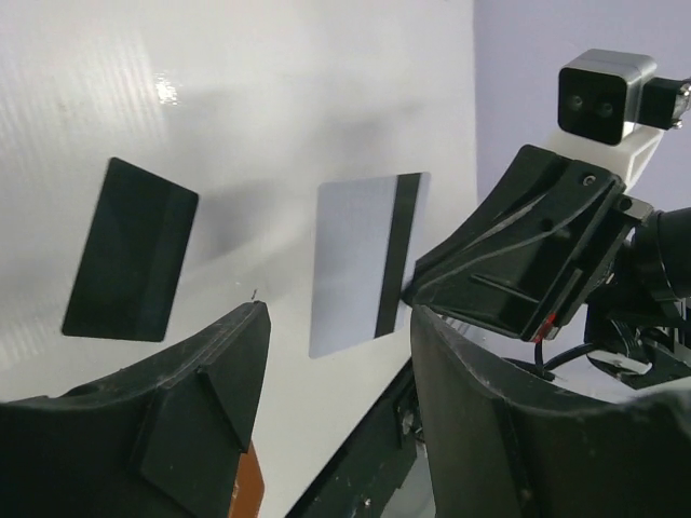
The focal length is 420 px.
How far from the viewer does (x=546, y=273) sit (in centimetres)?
23.0

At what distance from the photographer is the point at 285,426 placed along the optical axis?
32.5 cm

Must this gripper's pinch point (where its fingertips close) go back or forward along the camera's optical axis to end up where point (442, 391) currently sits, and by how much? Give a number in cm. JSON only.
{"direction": "back", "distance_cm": 5.1}

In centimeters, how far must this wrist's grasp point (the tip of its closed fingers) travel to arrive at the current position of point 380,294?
4.6

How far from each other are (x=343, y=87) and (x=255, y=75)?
4.07 inches

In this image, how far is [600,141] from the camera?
0.240m

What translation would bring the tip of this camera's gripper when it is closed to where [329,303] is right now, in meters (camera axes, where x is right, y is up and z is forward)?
(-0.004, -0.001, 0.029)

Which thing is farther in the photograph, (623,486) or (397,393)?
(397,393)

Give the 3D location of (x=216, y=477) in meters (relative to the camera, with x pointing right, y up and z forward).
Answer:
(-0.032, -0.052, 0.102)

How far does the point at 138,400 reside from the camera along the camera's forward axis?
0.065 m

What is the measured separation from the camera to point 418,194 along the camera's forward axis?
17.7cm

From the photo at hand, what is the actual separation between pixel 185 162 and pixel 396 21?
0.972 ft

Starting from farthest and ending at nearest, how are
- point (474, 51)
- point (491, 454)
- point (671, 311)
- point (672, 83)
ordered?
point (474, 51) → point (671, 311) → point (672, 83) → point (491, 454)

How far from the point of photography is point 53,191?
177mm

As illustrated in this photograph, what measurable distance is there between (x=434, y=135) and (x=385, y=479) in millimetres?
416

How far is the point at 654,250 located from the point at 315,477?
316mm

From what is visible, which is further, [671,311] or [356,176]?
[356,176]

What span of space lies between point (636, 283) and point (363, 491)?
332mm

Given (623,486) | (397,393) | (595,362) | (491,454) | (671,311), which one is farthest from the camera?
(397,393)

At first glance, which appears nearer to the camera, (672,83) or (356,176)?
(672,83)

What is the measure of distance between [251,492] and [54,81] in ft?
0.826

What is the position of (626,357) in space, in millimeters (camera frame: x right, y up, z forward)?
(200, -68, 302)

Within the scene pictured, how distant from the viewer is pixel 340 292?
0.178 m

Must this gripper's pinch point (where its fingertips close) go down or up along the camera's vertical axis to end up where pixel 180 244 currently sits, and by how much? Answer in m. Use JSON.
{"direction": "up", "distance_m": 0.027}

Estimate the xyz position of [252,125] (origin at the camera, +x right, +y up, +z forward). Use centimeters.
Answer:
(-6.2, 8.7, 26.8)

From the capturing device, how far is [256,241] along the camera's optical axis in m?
0.280

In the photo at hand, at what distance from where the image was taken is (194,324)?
0.244 meters
